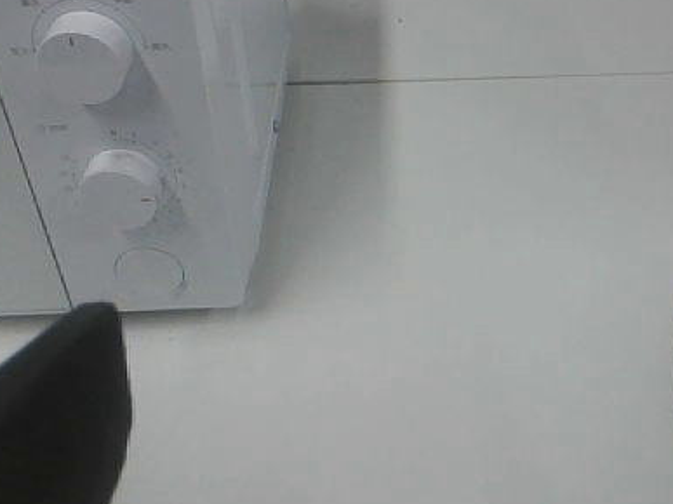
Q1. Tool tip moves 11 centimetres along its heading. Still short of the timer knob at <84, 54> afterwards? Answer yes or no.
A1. yes

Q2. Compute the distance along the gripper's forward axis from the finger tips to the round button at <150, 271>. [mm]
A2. 306 millimetres

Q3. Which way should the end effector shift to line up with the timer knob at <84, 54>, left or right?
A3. left

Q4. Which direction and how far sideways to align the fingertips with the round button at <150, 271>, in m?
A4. 0.124 metres left

